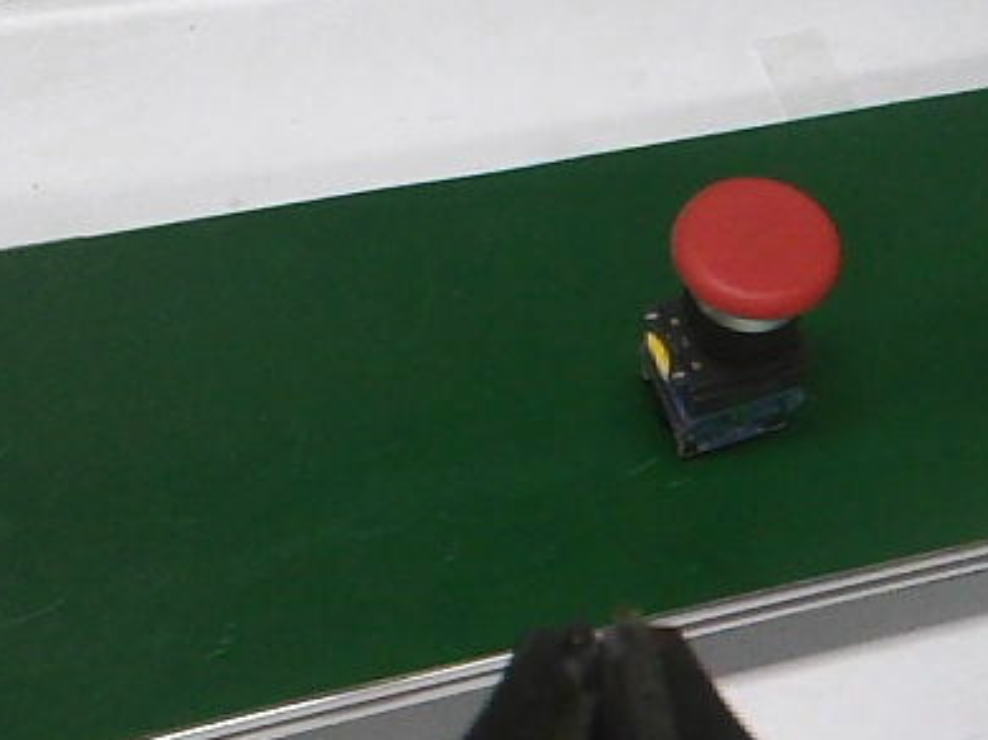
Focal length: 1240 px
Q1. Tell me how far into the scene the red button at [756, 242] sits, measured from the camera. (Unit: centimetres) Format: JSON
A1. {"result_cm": 27.8}

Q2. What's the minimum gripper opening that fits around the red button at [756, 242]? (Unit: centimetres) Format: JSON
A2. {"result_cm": 3.7}

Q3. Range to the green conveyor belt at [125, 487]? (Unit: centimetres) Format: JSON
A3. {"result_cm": 31.8}

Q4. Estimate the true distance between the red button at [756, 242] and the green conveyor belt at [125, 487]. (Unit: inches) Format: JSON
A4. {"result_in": 6.7}

